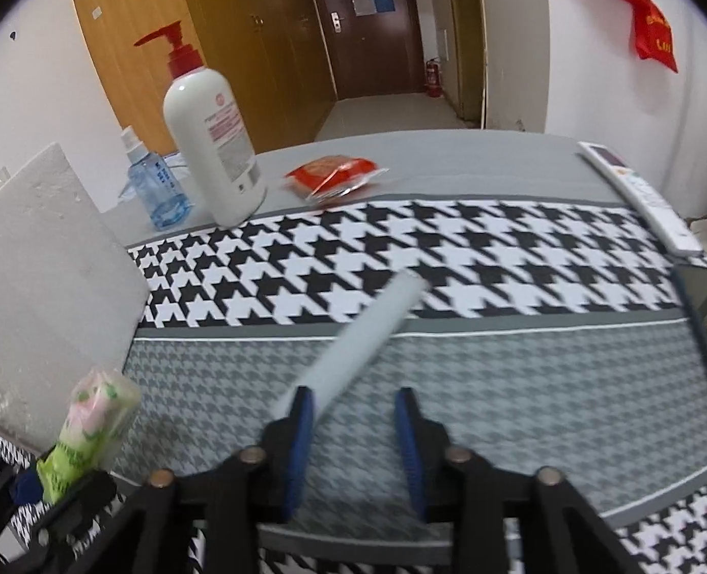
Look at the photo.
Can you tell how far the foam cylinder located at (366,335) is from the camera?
15.2 centimetres
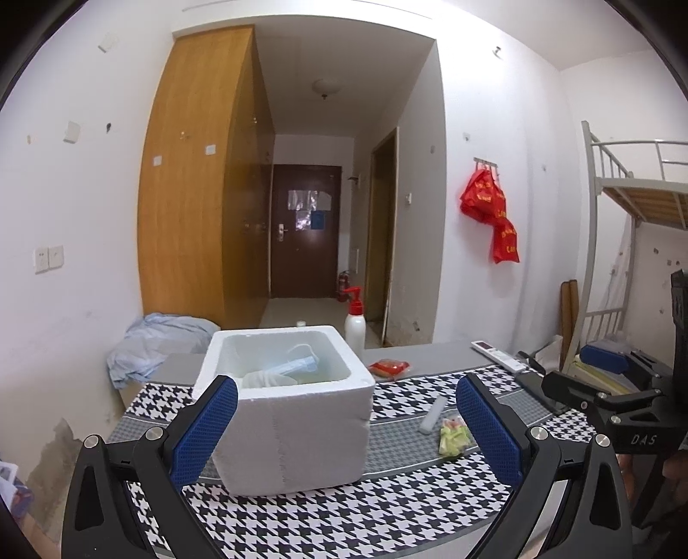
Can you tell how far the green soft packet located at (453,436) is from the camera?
32.7 centimetres
